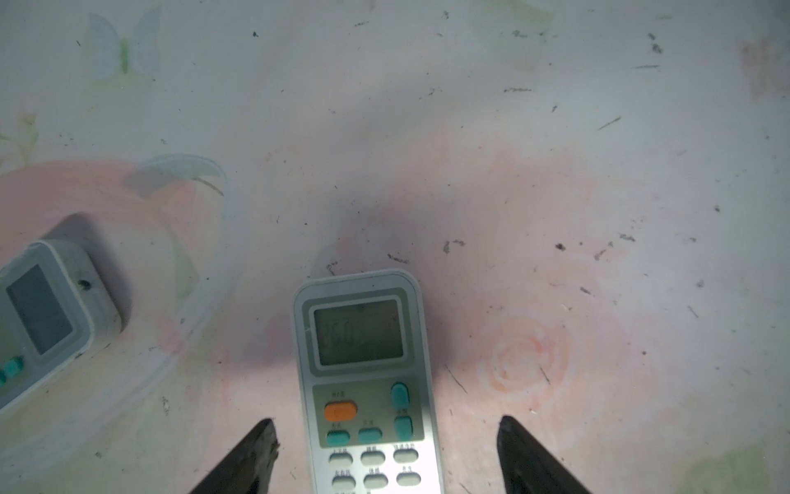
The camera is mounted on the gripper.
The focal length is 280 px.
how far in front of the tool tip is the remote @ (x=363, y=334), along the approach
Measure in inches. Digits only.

1.2

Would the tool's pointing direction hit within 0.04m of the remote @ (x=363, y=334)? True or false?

true

